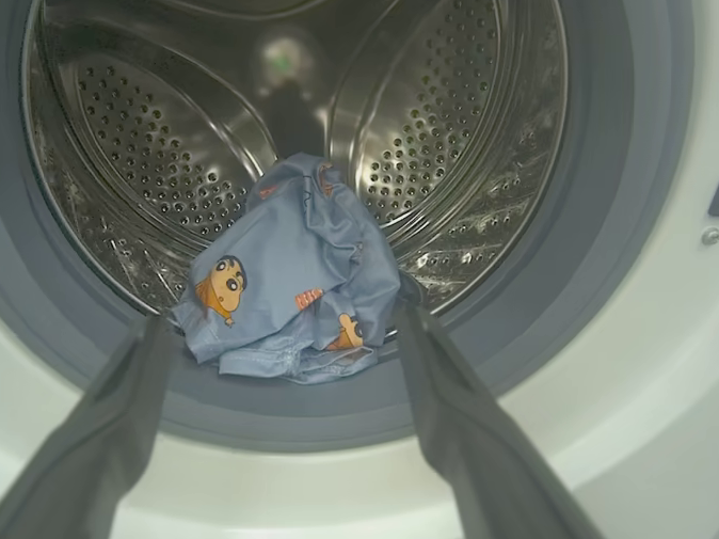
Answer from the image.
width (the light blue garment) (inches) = 5.2
